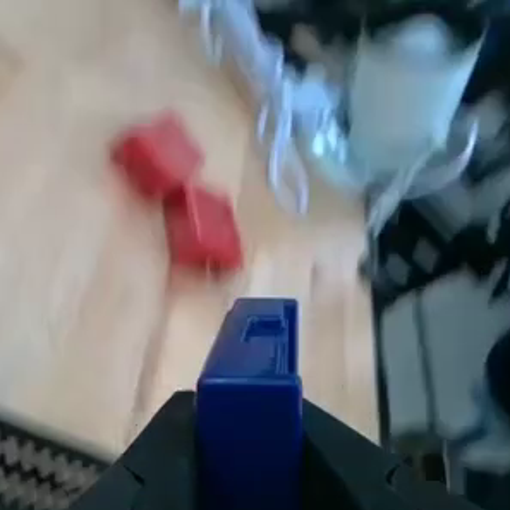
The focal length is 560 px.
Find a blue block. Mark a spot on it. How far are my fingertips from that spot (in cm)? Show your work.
Where the fingertips would meet: pixel (234, 412), depth ≈ 11.0 cm
Blue block: pixel (249, 437), depth ≈ 8.3 cm
Ahead = object depth - fingertip depth = 8.3 - 11.0 = -2.7 cm
Right of the fingertips ≈ 0.0 cm
Down from the fingertips ≈ -0.1 cm
Distance = √(ahead² + right² + down²) = √((-2.7)² + 0.0² + (-0.1)²) = 2.7 cm
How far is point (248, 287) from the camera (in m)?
0.42
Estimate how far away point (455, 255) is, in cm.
78.9
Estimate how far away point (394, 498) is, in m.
0.06
